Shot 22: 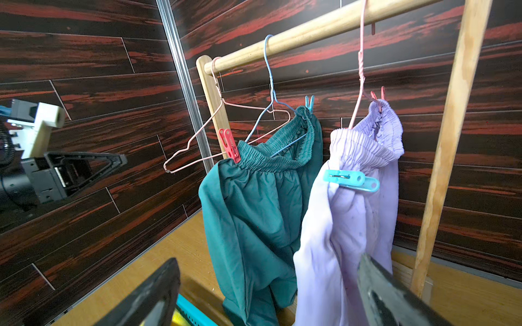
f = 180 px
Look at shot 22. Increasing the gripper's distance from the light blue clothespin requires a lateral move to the left.
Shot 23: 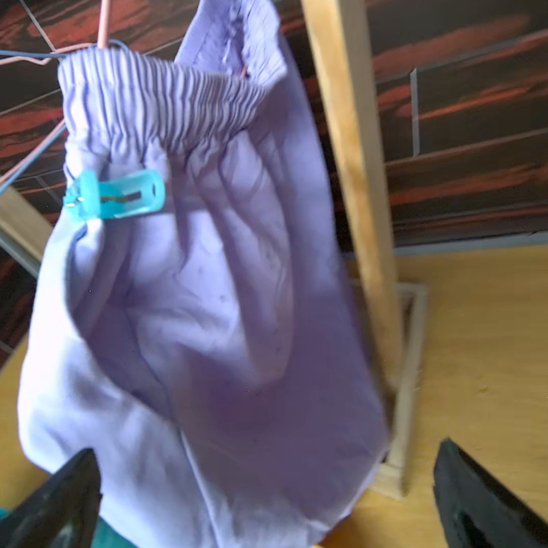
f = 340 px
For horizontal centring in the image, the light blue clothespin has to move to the right.
